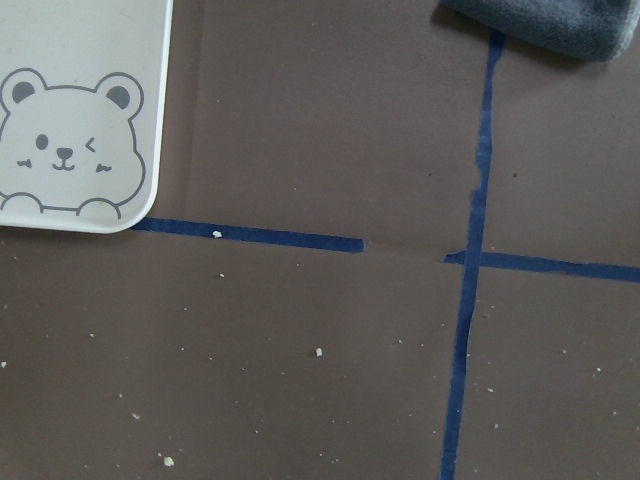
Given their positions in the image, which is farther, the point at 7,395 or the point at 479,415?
the point at 7,395

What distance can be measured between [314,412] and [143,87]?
0.829 ft

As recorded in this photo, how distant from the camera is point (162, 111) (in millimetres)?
320

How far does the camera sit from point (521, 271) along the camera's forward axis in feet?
1.00

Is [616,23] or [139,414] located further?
[139,414]

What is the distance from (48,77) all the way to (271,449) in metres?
0.30

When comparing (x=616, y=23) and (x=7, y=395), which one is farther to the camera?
(x=7, y=395)

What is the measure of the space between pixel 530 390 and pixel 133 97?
13.14 inches

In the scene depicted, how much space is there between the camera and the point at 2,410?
0.33 metres

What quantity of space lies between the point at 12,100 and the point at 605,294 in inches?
16.83

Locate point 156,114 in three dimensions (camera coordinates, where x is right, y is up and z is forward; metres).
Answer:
(-0.114, 0.086, 0.320)

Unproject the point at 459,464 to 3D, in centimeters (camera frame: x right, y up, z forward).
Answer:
(9.2, -15.0, 30.6)

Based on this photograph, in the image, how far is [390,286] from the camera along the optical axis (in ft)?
1.02

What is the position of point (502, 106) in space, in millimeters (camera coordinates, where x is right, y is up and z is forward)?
(120, 88, 307)

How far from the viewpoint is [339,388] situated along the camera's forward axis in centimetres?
31.2

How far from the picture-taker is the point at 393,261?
310mm

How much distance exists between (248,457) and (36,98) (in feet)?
0.96

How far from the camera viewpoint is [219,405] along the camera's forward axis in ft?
1.04

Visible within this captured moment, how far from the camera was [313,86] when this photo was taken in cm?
31.5

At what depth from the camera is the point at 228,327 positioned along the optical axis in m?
0.32

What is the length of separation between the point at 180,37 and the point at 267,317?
0.668 ft
